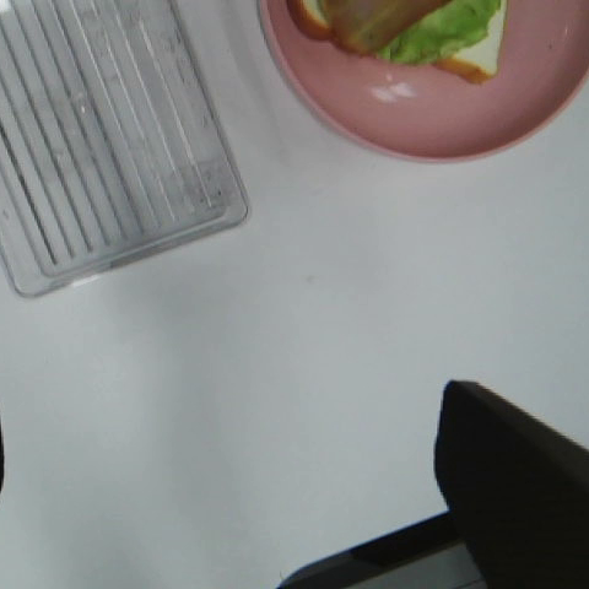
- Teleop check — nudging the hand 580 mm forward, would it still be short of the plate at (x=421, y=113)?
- nope
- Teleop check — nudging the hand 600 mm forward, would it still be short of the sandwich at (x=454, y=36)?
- nope
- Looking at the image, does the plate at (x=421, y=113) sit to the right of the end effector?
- yep
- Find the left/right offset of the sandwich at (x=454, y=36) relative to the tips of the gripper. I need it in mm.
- Just about 138 mm right.
